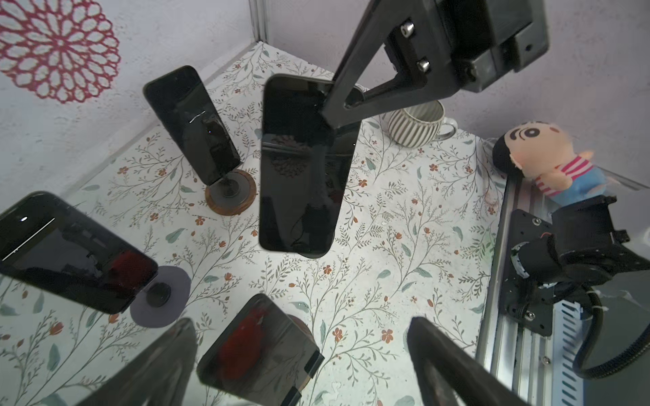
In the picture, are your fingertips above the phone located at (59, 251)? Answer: No.
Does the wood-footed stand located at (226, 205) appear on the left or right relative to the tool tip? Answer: That's left.
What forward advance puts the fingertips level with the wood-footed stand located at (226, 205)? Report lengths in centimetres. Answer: About 30.4 centimetres.
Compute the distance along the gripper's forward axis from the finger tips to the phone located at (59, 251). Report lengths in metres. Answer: 0.130 metres more.
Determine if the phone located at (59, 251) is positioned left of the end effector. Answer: yes
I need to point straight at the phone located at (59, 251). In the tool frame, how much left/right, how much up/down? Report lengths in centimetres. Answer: The in-plane displacement from the gripper axis to the phone located at (59, 251) amounts to 25.2 centimetres to the left and 6.2 centimetres down.
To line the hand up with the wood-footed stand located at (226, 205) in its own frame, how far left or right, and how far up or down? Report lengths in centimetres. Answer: You'd move 13.7 centimetres to the left and 10.2 centimetres down.
